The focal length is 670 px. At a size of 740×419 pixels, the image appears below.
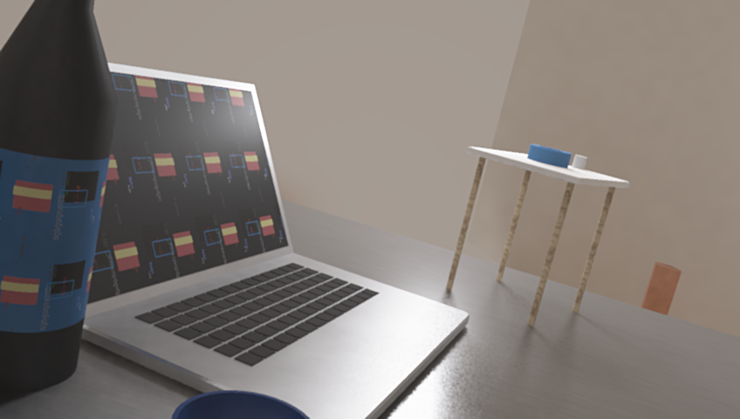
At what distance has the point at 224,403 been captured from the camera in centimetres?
42.1

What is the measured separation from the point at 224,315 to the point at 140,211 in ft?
0.392

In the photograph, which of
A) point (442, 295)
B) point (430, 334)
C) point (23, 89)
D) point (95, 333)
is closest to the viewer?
point (23, 89)

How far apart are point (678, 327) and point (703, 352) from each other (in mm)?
93

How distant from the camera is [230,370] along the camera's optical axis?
484mm

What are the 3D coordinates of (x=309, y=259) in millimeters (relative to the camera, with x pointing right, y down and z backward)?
(-73, 60, -808)

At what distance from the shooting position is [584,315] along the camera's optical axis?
0.899m

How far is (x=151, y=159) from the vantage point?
62.2 centimetres

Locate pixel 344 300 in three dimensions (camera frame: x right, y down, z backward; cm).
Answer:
(-2.6, 9.3, -68.7)

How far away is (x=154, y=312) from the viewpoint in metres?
0.552

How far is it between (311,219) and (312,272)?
1.122 feet

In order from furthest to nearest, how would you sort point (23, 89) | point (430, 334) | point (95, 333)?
1. point (430, 334)
2. point (95, 333)
3. point (23, 89)

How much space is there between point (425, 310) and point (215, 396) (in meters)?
0.340

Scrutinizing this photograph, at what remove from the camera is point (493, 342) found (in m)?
0.713

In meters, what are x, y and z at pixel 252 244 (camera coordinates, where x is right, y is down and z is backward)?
(-0.130, 0.039, -0.744)

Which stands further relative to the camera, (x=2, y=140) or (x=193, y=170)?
(x=193, y=170)

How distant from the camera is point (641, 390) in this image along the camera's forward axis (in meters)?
0.674

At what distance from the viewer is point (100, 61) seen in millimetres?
409

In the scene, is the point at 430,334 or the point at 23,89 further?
the point at 430,334

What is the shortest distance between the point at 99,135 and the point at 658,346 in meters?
0.708

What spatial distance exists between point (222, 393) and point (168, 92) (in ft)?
1.165

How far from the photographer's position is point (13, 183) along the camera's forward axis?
0.389 metres
